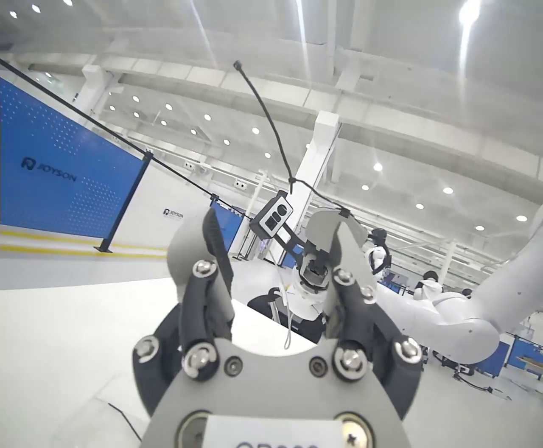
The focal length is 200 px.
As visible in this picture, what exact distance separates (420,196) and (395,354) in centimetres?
656.3

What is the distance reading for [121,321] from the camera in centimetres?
35.6

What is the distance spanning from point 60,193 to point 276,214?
220.4 centimetres

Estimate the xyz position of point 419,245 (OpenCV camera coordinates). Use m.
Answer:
(3.889, 0.571, 5.415)

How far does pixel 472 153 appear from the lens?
3.989m

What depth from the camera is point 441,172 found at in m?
4.750

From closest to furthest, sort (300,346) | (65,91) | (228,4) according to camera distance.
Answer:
(300,346), (228,4), (65,91)

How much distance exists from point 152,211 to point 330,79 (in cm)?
456.4

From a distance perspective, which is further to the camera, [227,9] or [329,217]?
[227,9]

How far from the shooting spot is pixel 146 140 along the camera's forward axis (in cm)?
563.0

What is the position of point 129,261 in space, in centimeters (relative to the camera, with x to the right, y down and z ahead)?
(-164.0, 41.0, 221.1)

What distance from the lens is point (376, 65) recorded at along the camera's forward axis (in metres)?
3.991

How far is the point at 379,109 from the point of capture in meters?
4.390

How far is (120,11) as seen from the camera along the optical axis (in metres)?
3.752

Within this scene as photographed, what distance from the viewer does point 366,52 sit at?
391.4cm

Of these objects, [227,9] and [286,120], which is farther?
[286,120]

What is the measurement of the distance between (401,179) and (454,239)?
2129mm
